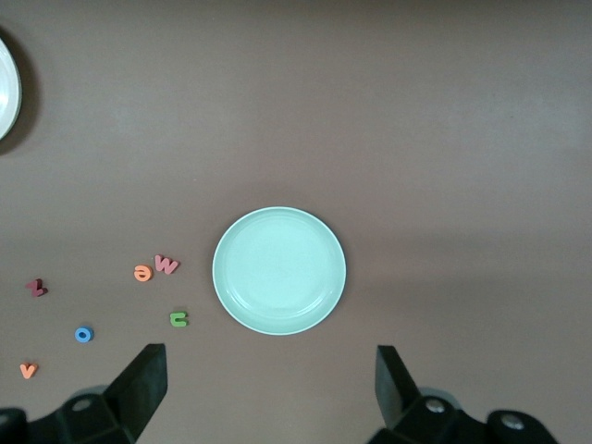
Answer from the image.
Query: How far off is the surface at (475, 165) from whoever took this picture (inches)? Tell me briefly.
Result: Measured from the camera, the surface at (475, 165) is 21.1 in away.
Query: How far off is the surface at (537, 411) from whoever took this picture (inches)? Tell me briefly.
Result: Measured from the camera, the surface at (537, 411) is 23.5 in away.
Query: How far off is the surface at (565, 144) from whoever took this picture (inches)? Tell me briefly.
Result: Measured from the camera, the surface at (565, 144) is 20.9 in away.
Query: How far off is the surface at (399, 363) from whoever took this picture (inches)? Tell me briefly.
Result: Measured from the camera, the surface at (399, 363) is 5.1 in away.
